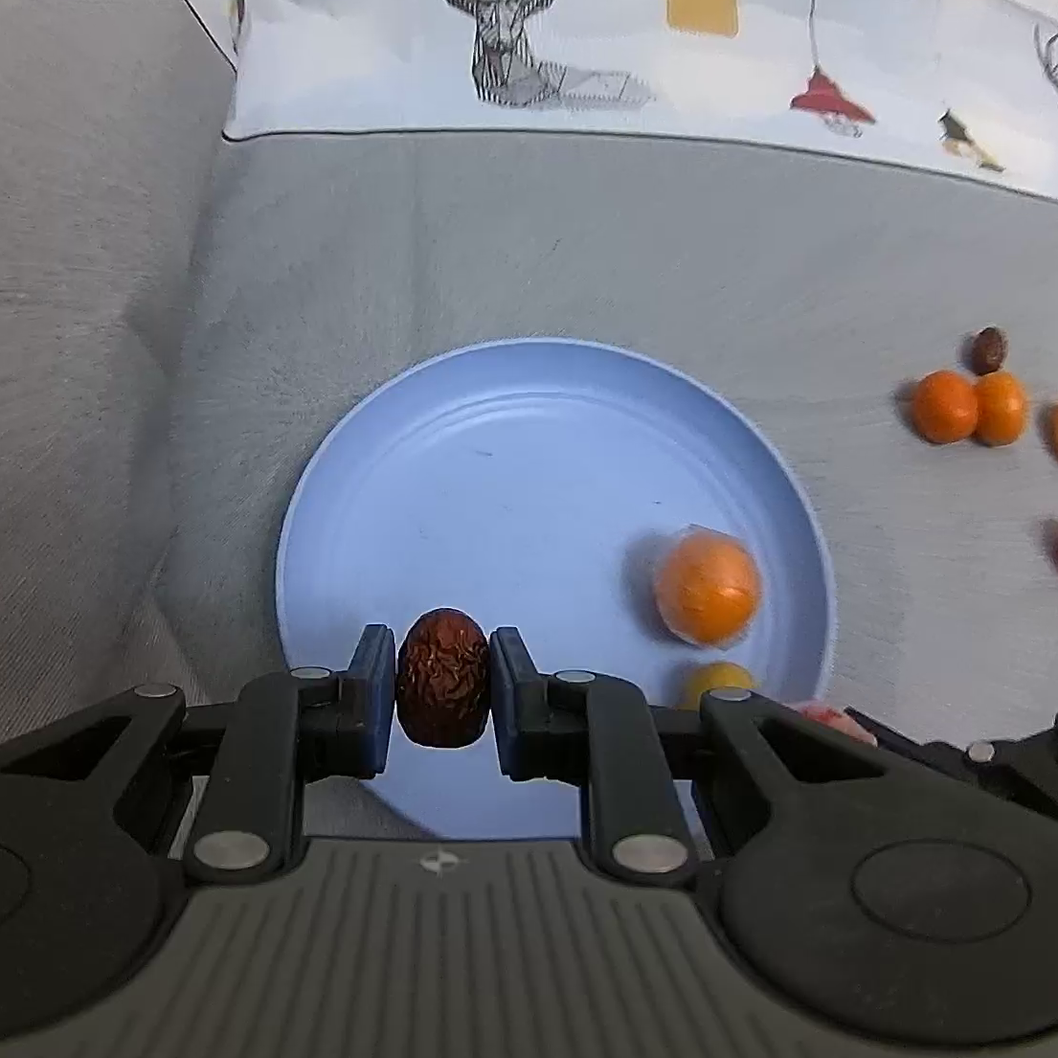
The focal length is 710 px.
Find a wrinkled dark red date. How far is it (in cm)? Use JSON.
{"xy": [443, 676], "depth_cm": 13.2}
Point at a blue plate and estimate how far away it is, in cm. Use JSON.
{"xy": [515, 483], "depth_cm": 26.8}
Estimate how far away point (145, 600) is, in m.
0.230
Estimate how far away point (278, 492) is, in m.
0.271
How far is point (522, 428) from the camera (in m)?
0.278
